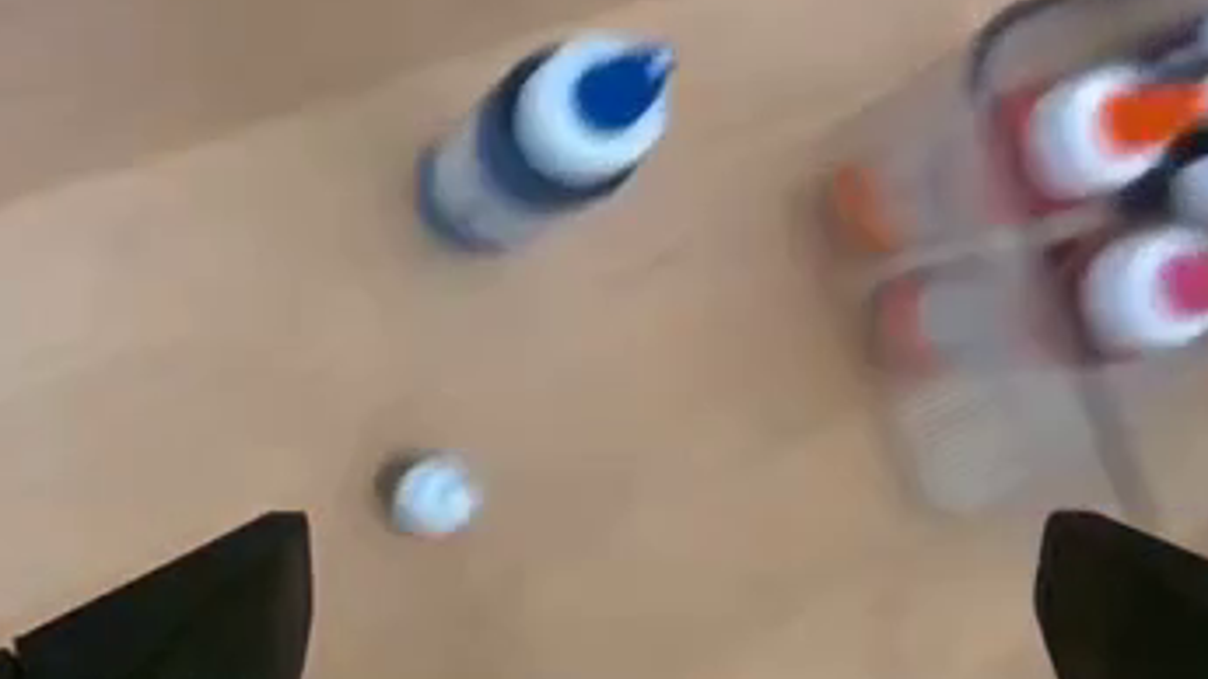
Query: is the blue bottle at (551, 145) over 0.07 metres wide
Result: no
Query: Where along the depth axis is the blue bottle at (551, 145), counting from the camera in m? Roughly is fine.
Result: 0.23
